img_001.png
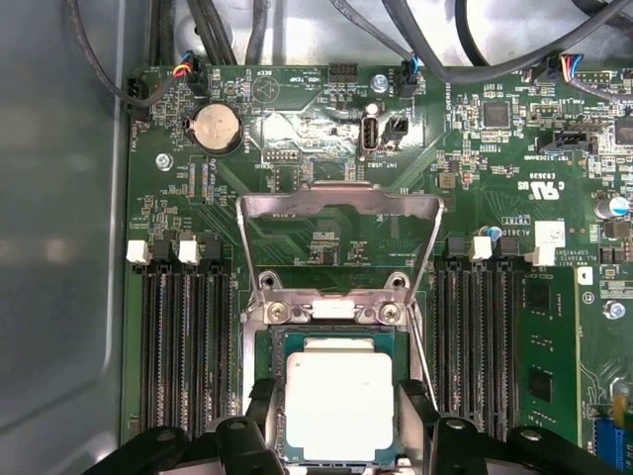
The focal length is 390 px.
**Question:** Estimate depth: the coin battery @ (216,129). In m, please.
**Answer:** 0.167 meters

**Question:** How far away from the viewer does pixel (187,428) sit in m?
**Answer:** 0.164 meters

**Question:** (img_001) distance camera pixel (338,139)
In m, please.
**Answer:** 0.172 meters

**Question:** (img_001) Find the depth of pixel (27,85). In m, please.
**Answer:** 0.116 meters

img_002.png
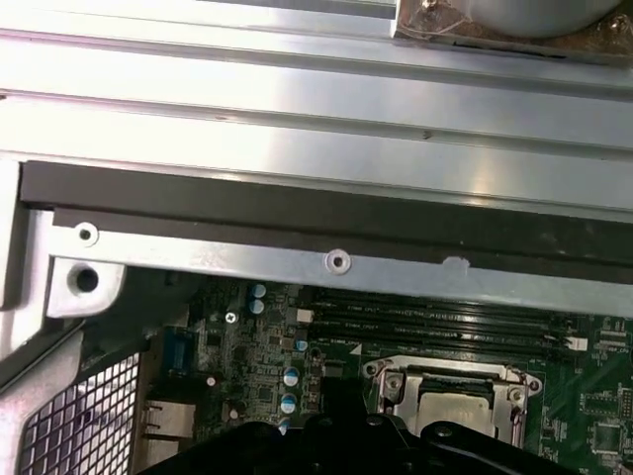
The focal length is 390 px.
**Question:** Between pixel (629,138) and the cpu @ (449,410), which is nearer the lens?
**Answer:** the cpu @ (449,410)

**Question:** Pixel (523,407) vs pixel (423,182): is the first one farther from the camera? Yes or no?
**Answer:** no

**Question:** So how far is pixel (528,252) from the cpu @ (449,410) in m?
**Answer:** 0.168 meters

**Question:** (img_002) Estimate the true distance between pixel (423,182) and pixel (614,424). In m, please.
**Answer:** 0.177 meters

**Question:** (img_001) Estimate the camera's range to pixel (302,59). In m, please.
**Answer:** 0.188 meters

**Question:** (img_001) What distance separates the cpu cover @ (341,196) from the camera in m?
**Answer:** 0.111 meters

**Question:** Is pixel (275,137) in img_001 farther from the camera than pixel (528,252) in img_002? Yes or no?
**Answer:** yes

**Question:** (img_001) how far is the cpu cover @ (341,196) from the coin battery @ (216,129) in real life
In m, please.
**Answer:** 0.083 meters

